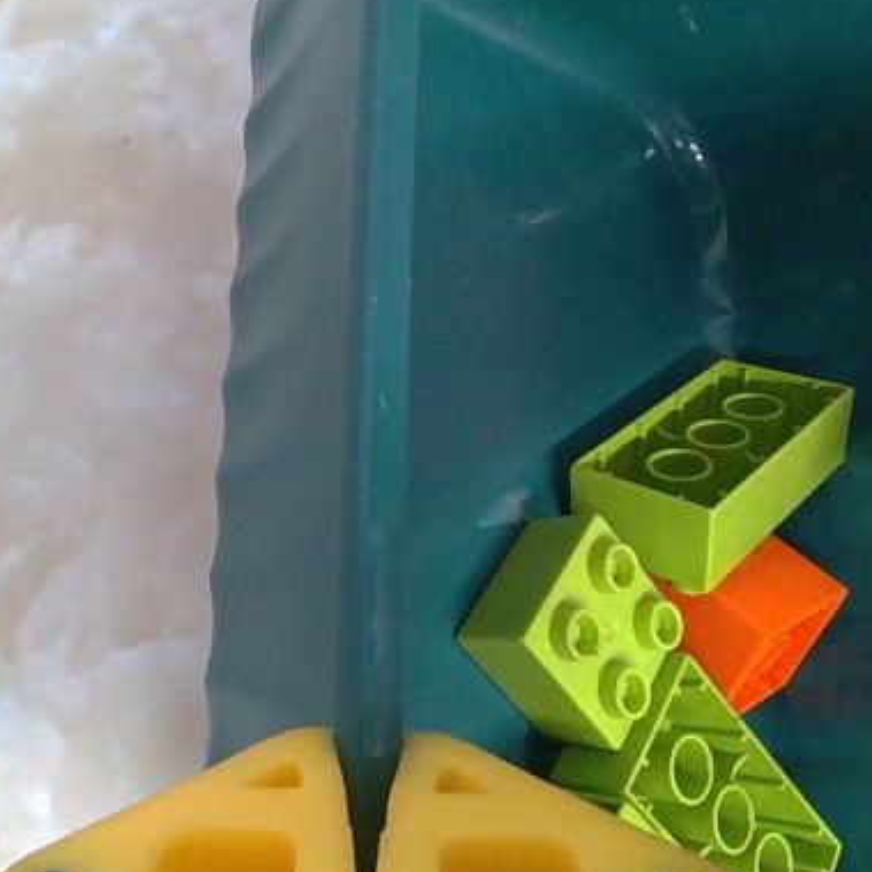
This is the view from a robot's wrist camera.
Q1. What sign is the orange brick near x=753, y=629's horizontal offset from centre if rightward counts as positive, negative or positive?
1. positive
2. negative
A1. 1

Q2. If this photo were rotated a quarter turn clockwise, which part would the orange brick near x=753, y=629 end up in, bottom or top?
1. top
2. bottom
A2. 2

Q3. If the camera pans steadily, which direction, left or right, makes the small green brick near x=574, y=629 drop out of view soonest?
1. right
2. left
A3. 2

